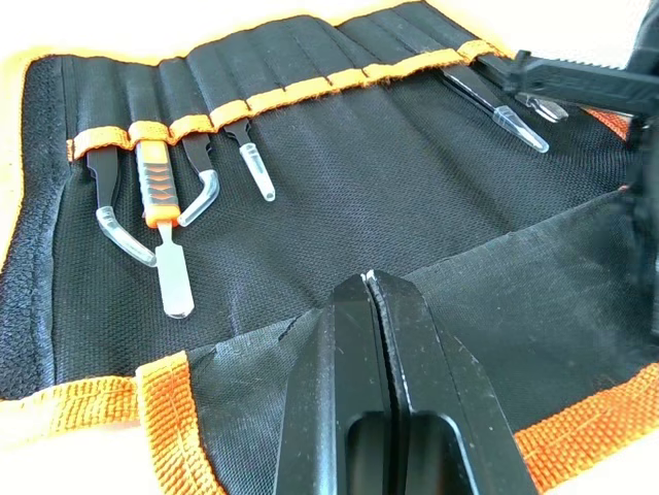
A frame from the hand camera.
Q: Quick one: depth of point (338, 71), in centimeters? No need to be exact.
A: 17 cm
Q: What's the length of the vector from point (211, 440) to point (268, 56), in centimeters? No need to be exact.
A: 16 cm
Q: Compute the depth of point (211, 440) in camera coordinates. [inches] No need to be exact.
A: 3 in
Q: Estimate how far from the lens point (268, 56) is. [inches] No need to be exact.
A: 7 in
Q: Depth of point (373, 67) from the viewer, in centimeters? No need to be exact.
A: 17 cm
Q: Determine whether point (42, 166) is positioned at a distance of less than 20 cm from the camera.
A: Yes
